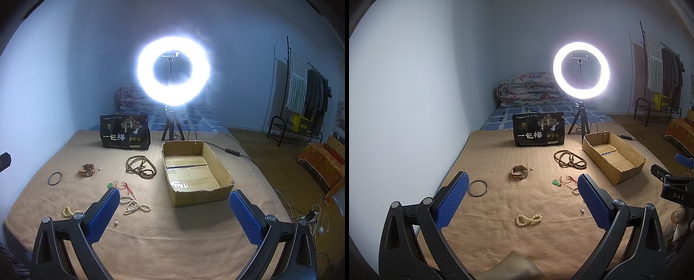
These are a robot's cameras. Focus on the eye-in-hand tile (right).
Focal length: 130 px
What's the minimum gripper opening that fits around the wristwatch seen at 519,172, in mm? Answer in a sentence. The wristwatch seen at 519,172 measures 63 mm across.
Taking depth into account, what's the distance between the wristwatch seen at 519,172 and the folded quilt seen at 530,89, in mm? Answer in a sentence. distance from the wristwatch seen at 519,172 to the folded quilt seen at 530,89 is roughly 1022 mm
what's the real distance the tripod seen at 581,118 to the tan blanket seen at 500,155
[mm] Answer in a sentence. distance from the tripod seen at 581,118 to the tan blanket seen at 500,155 is roughly 419 mm
So which is further, the tripod seen at 581,118 or the wristwatch seen at 519,172? Answer in a sentence. Between the tripod seen at 581,118 and the wristwatch seen at 519,172, the one lying at greater depth is the tripod.
